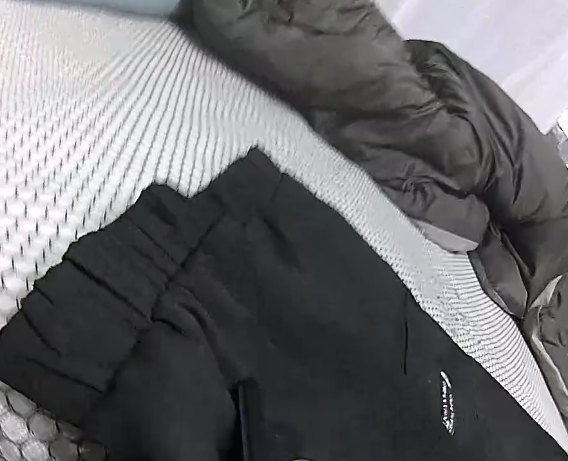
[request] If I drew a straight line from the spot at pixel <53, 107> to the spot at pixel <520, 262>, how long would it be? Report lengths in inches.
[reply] roughly 35.6 in
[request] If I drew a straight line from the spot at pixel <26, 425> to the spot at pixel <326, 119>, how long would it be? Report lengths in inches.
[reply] roughly 23.4 in
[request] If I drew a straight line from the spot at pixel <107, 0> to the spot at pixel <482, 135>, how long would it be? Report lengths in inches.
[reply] roughly 27.1 in
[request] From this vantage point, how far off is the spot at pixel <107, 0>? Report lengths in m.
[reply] About 0.427 m.
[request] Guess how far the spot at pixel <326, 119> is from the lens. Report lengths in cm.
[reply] Depth: 62.1 cm.
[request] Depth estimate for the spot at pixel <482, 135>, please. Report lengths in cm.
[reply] Depth: 71.8 cm.
